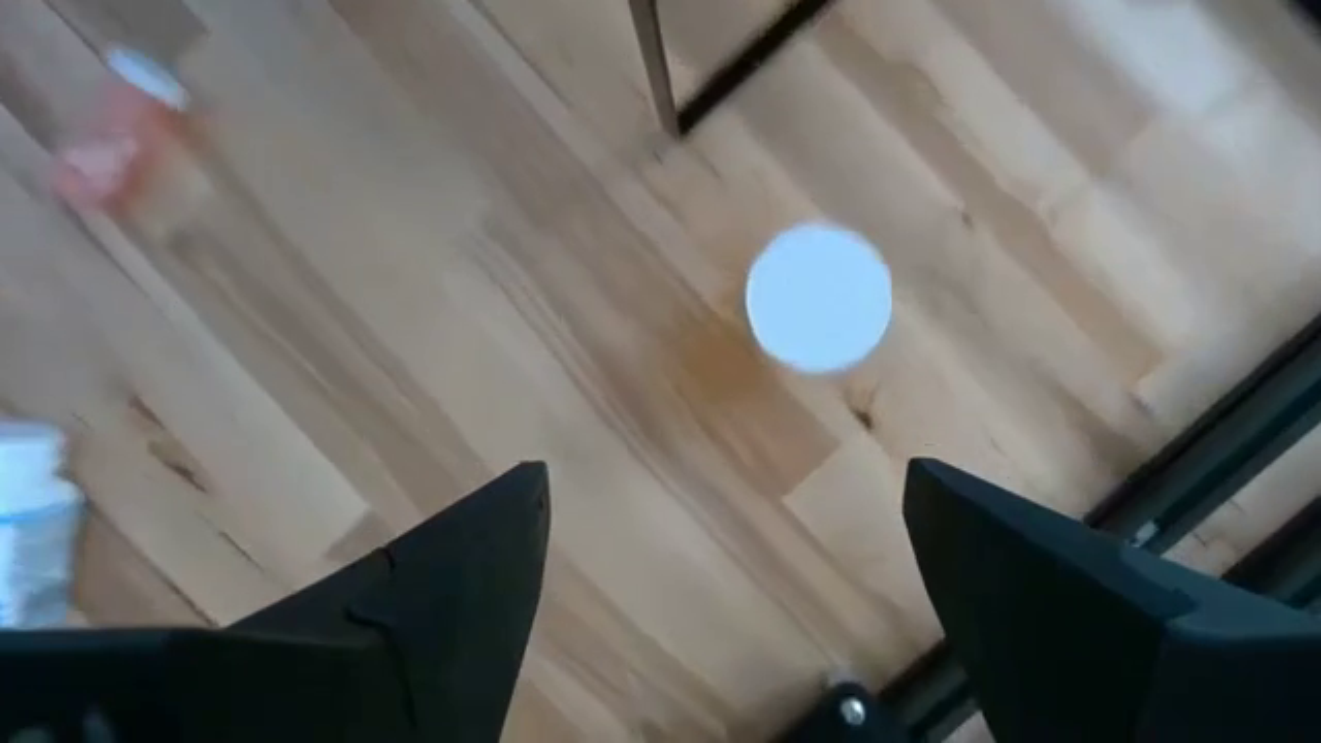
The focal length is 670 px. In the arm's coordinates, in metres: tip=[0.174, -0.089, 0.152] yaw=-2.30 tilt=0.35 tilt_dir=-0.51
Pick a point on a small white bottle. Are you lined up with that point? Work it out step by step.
Small white bottle: pixel (38, 496)
Going straight down, the gripper lands at: (733, 412)
Offset right in the picture ≈ -0.280 m
Offset up in the picture ≈ -0.035 m
Picture right, in the arm's axes = (cos(yaw), sin(yaw)) = (cos(-2.30), sin(-2.30)) = (-0.666, -0.746)
Picture up, in the arm's axes = (-sin(yaw), cos(yaw)) = (0.746, -0.666)
Move = offset right * picture right + offset up * picture up = -0.280 * (-0.666, -0.746) + (-0.035) * (0.746, -0.666) = (0.160, 0.232) m
Target = tip + move = (0.174, -0.089) + (0.160, 0.232) = (0.334, 0.143) m
Distance to move = sqrt(0.160^2 + 0.232^2) = 0.282 m
Lined up (within 0.02 m)? 0.282 >= 0.02, so no
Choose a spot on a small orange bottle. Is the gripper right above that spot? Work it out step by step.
Small orange bottle: pixel (104, 162)
Going straight down, the gripper lands at: (733, 412)
Offset right in the picture ≈ -0.269 m
Offset up in the picture ≈ 0.106 m
Picture right, in the arm's axes = (cos(yaw), sin(yaw)) = (cos(-2.30), sin(-2.30)) = (-0.666, -0.746)
Picture up, in the arm's axes = (-sin(yaw), cos(yaw)) = (0.746, -0.666)
Move = offset right * picture right + offset up * picture up = -0.269 * (-0.666, -0.746) + 0.106 * (0.746, -0.666) = (0.258, 0.130) m
Target = tip + move = (0.174, -0.089) + (0.258, 0.130) = (0.432, 0.041) m
Distance to move = sqrt(0.258^2 + 0.130^2) = 0.289 m
Lined up (within 0.02 m)? 0.289 >= 0.02, so no
